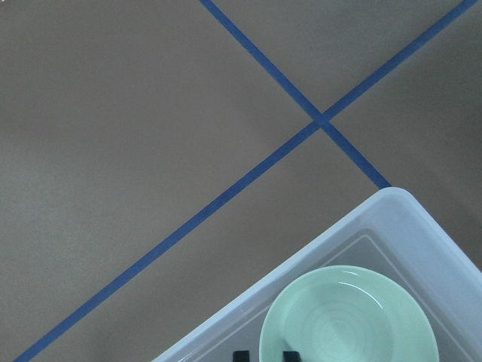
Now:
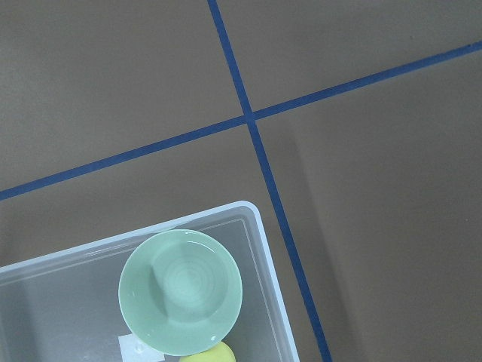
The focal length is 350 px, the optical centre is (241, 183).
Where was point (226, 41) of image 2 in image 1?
[262, 58]
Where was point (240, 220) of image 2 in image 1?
[365, 237]
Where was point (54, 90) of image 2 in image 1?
[105, 177]
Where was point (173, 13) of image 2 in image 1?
[199, 56]
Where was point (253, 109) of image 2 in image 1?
[321, 110]
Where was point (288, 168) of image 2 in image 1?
[392, 155]
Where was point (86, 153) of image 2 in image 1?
[158, 229]
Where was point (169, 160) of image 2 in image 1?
[251, 200]
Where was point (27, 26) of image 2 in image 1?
[60, 127]
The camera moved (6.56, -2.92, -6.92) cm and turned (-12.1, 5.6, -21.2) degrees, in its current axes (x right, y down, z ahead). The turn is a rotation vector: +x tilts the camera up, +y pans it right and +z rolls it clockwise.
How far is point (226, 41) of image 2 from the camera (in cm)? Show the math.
Match in image 1: (262, 58)
Lens distortion: small
Without the rotation = (262, 58) rotated by (12.1, -5.6, 21.2) degrees = (291, -19)
Disparity in x = 291 - 226 = 65 px
Pixels from centre = 291 - 241 = 50 px
Depth = (focal length * move right - pixels from centre * move ahead) / disparity = (350 * 6.56 - 50 * (-6.92)) / 65 = (2296 - (-346)) / 65 = 2642 / 65 = 40.6 cm
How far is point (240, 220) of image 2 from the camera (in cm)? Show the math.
Match in image 1: (365, 237)
Lens distortion: small
Without the rotation = (365, 237) rotated by (12.1, -5.6, 21.2) degrees = (313, 197)
Disparity in x = 313 - 240 = 73 px
Pixels from centre = 313 - 241 = 72 px
Depth = (focal length * move right - pixels from centre * move ahead) / disparity = (350 * 6.56 - 72 * (-6.92)) / 73 = (2296 - (-498.24)) / 73 = 2794.24 / 73 = 38.3 cm
